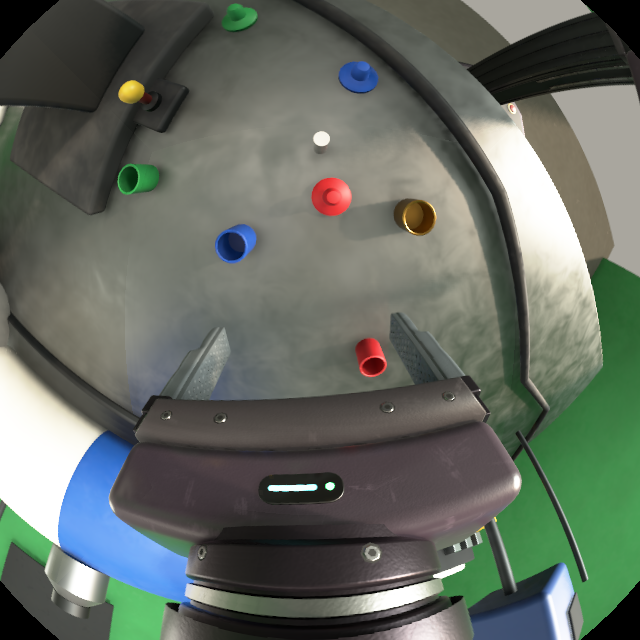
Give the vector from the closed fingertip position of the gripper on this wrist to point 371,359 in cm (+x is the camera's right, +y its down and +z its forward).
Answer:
(9.0, 5.4, 22.5)

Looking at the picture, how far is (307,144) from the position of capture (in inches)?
9.58

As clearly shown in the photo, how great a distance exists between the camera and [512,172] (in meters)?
0.245

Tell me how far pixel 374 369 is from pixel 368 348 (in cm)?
3.7

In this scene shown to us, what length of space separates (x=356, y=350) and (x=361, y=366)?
0.118ft

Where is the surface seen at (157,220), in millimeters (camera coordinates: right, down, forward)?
(-226, -139, 276)

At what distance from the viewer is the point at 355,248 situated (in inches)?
12.21

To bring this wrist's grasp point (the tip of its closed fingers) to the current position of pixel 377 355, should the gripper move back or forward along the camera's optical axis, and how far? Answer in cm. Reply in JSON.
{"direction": "forward", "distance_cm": 17.7}

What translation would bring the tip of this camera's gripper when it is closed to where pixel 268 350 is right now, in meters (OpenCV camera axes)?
(-0.073, 0.039, 0.222)

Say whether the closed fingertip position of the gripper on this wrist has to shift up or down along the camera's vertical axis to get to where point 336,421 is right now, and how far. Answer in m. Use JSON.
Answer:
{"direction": "down", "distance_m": 0.020}

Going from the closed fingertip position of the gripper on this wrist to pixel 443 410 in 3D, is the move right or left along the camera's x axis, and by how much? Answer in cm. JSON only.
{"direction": "right", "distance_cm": 4.4}

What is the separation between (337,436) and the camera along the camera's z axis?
61 mm

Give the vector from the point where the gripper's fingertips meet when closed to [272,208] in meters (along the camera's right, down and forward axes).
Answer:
(-0.051, -0.146, 0.118)

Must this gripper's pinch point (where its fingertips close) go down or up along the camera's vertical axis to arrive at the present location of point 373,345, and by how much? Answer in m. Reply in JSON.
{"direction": "down", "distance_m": 0.029}

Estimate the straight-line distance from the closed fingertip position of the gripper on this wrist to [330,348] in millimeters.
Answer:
227

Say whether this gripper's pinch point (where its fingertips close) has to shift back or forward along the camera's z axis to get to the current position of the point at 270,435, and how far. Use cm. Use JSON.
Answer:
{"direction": "back", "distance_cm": 10.2}

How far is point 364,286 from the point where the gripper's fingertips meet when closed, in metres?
0.194

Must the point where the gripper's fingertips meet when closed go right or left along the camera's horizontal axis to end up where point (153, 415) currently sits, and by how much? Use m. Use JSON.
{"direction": "left", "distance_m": 0.049}

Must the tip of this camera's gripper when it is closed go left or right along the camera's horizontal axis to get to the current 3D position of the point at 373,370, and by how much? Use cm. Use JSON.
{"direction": "right", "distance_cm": 8.9}

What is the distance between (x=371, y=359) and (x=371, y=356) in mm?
51
